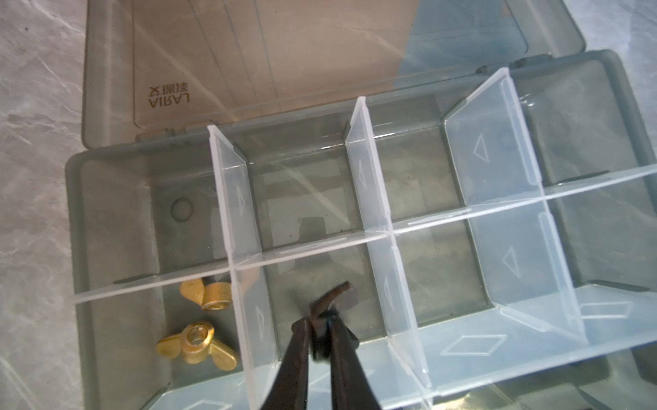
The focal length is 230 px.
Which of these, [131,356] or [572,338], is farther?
[131,356]

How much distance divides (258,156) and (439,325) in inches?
6.20

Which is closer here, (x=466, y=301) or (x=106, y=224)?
(x=106, y=224)

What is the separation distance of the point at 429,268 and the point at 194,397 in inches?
6.23

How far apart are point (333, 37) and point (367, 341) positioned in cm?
20.6

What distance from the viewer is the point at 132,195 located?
146 millimetres

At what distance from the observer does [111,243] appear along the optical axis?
12.5cm

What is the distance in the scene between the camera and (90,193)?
0.12 meters

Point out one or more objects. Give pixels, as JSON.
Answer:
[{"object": "black wing nut", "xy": [335, 296]}]

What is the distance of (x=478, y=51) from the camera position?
0.587ft

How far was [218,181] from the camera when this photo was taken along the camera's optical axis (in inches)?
4.08

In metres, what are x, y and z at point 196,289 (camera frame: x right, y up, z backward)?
(-0.077, -0.051, -0.142)

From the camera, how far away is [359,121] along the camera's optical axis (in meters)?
0.12

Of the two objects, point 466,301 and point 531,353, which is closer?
point 531,353

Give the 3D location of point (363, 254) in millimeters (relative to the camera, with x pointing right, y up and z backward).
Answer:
(29, -34, -157)

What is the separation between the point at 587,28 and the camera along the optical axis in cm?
18.4

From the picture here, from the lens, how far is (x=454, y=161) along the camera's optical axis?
163mm

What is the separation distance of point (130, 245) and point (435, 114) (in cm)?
20.9
